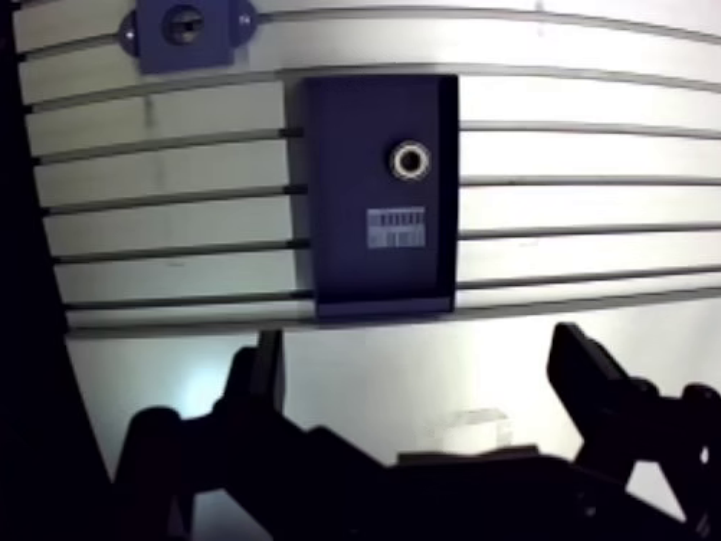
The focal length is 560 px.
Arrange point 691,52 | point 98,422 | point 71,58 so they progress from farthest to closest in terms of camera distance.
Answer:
point 98,422, point 691,52, point 71,58

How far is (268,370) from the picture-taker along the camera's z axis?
137 millimetres

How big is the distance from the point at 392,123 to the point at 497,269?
6.77 inches

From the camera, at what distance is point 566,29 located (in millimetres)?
435

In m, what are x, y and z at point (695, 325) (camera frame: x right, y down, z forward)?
(0.386, 0.062, 0.548)

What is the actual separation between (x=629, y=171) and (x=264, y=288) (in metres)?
0.37

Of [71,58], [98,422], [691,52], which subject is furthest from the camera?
[98,422]

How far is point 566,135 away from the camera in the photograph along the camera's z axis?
472mm

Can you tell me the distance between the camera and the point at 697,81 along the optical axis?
1.519 ft

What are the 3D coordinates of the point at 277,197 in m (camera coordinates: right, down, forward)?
(-0.072, -0.063, 0.475)

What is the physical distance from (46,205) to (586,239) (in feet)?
1.71

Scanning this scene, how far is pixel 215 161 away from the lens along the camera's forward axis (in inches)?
18.06

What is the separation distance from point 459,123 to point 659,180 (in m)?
0.24

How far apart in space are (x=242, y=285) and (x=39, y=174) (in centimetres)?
22.2

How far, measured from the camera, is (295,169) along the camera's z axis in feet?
1.53

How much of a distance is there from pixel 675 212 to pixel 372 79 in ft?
1.12

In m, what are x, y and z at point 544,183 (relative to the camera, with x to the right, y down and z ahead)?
(0.172, -0.081, 0.492)

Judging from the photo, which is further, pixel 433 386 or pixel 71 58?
pixel 433 386

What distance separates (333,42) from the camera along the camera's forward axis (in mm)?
429

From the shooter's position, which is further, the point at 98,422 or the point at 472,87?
the point at 98,422

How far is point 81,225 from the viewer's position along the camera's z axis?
467 millimetres

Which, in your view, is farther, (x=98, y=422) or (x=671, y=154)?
(x=98, y=422)

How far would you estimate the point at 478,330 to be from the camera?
1.730 feet
